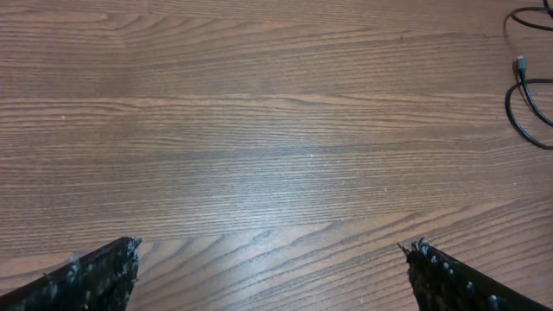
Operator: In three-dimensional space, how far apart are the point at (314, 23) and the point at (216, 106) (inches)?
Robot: Roughly 7.9 inches.
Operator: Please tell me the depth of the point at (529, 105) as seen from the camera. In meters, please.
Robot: It's 0.431 meters away.
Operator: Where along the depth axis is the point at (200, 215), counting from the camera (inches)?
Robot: Roughly 11.1 inches from the viewpoint.
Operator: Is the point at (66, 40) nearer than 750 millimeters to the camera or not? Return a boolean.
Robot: true
